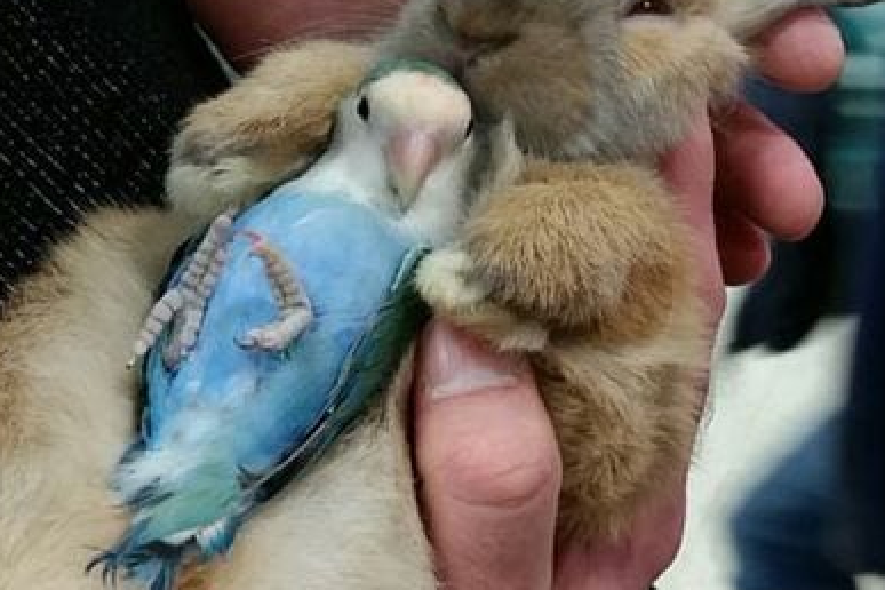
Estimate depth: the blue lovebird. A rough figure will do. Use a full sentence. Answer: From the viewpoint of this photo, the blue lovebird is 0.48 m away.
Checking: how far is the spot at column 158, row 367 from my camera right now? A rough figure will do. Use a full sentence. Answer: The depth of the spot at column 158, row 367 is 0.50 m.
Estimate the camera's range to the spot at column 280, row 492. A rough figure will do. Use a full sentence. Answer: The depth of the spot at column 280, row 492 is 0.49 m.
